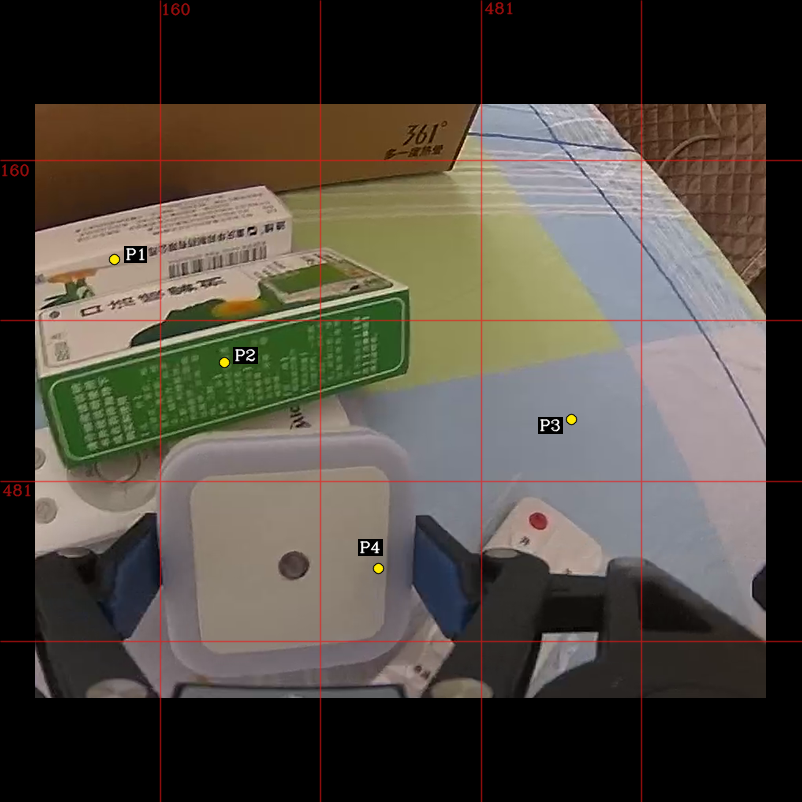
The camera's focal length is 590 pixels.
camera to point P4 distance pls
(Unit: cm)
12.7 cm
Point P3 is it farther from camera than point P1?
Yes
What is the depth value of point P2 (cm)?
15.9 cm
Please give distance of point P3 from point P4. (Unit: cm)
14.9 cm
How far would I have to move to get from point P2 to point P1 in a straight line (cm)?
6.0 cm
